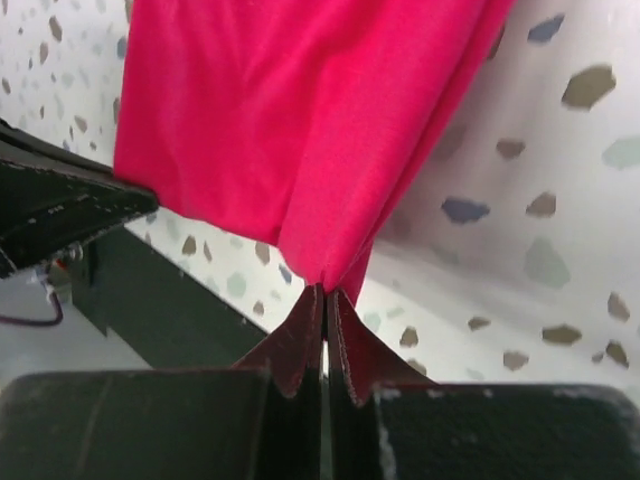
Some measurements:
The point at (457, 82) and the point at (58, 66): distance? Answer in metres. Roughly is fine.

About 0.35 m.

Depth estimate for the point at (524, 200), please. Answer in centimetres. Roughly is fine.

About 16 cm.

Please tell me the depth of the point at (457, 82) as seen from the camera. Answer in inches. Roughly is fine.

About 6 in.

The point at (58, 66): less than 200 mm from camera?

No.

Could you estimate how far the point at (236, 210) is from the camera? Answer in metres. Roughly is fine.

About 0.23 m.

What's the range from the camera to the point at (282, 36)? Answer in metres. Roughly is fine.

About 0.20 m.

